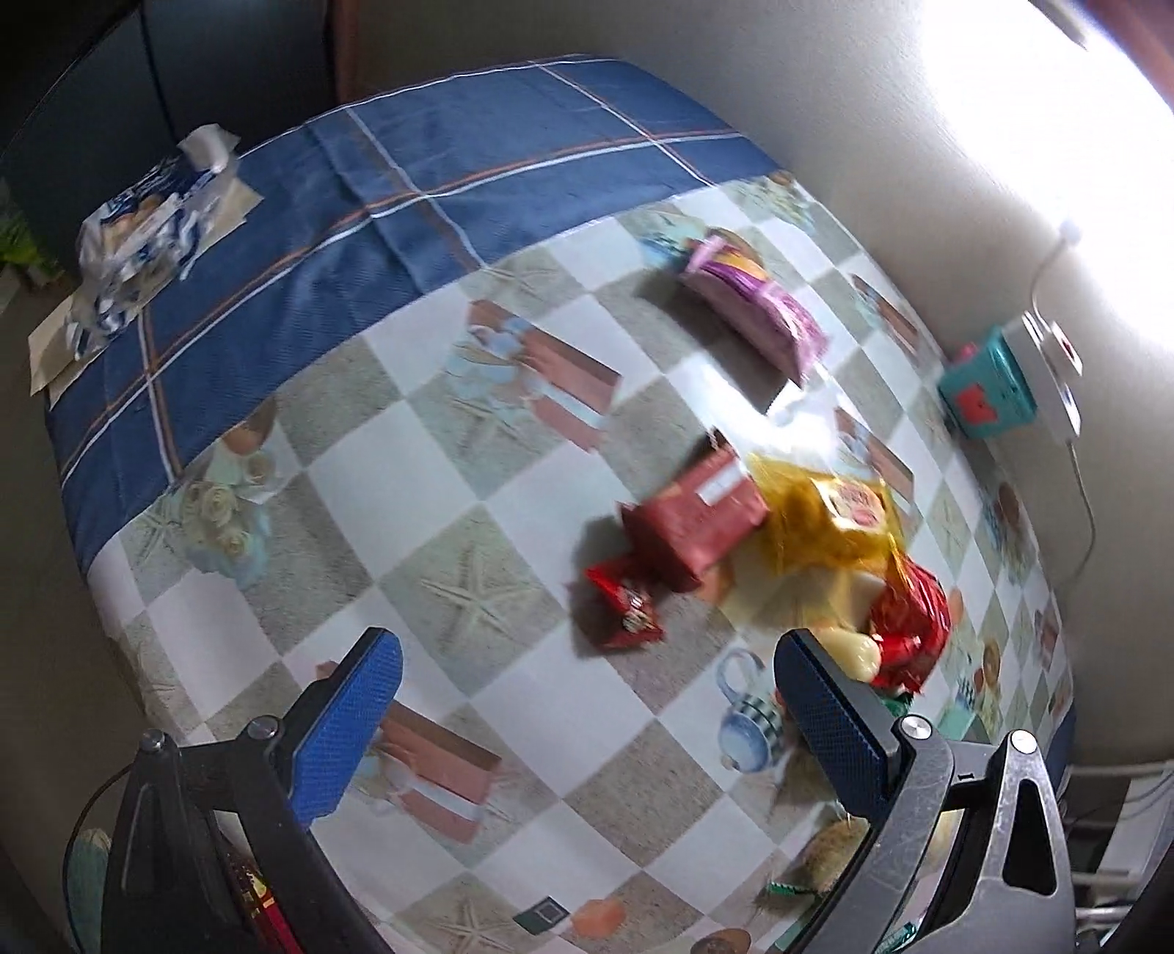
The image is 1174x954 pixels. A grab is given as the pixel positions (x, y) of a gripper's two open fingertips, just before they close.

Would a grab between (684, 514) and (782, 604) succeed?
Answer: No

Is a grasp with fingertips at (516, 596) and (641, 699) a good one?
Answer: No

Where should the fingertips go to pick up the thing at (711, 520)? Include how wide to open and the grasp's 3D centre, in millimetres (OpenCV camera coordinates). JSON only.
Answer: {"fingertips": [[604, 484], [714, 583]], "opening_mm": 73, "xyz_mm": [36, 15, 211]}

